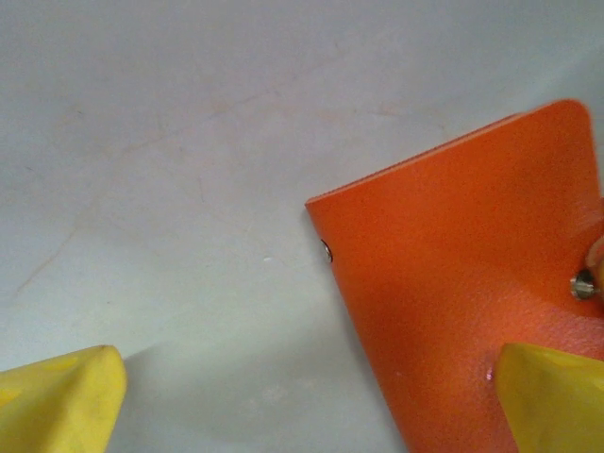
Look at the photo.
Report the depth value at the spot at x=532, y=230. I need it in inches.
3.8 inches

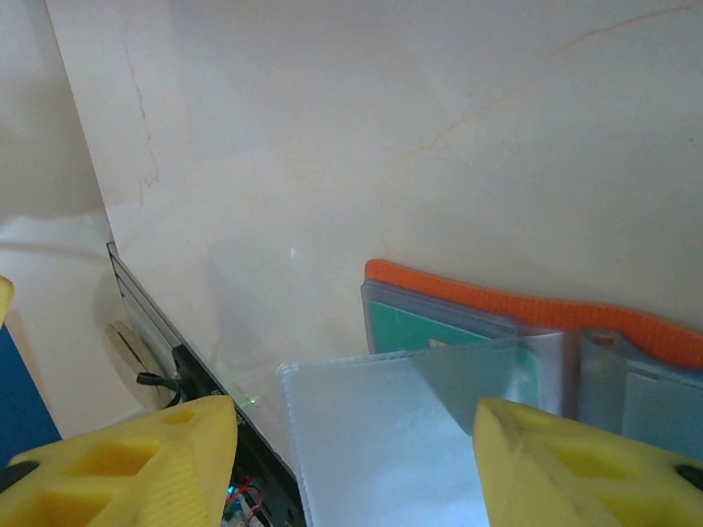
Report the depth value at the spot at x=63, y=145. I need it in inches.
17.8 inches

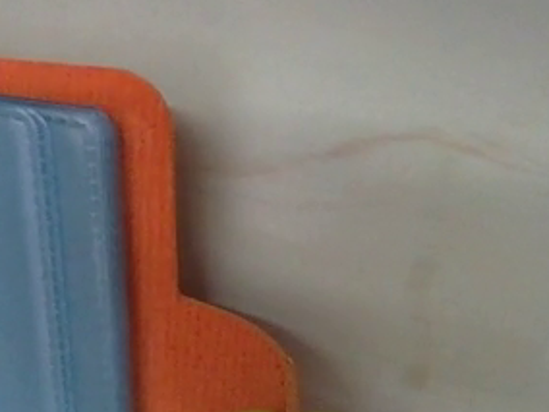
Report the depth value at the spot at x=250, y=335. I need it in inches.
4.0 inches

